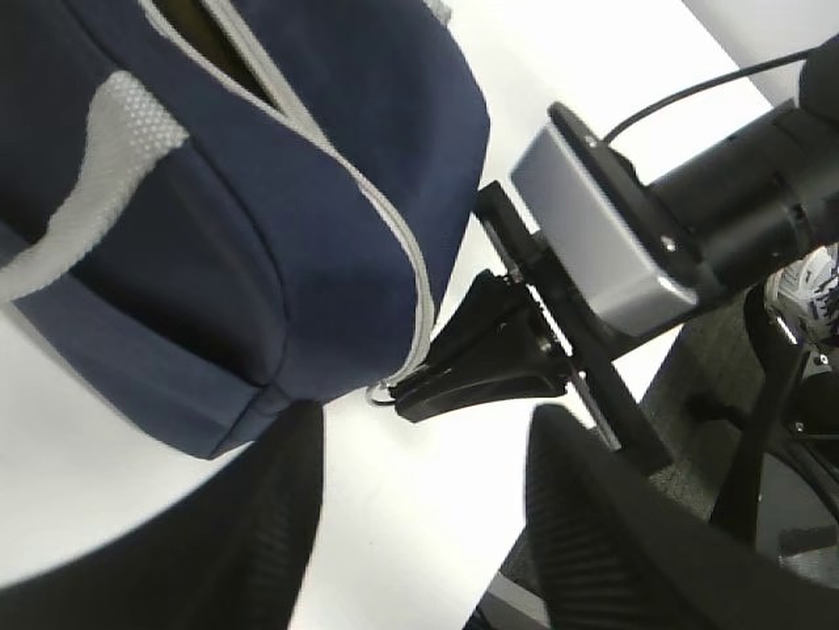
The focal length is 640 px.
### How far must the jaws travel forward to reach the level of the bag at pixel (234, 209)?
5.3 centimeters

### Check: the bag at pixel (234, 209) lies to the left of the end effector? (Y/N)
Y

